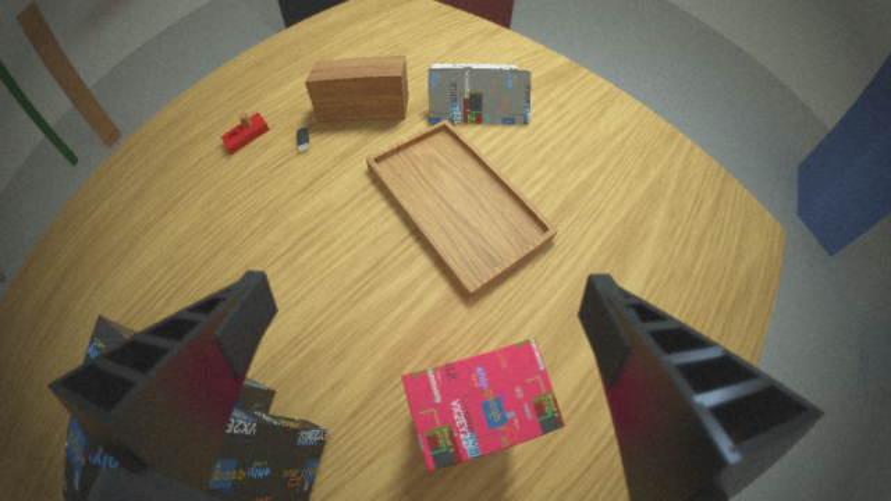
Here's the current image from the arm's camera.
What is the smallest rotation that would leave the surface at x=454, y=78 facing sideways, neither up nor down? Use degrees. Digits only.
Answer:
36
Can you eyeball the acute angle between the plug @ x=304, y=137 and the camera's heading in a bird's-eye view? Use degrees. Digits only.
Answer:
21
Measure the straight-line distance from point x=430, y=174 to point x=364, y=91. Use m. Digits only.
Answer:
0.141
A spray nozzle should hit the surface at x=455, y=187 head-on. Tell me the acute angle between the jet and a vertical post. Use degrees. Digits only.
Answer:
0
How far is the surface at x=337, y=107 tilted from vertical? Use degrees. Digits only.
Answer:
0
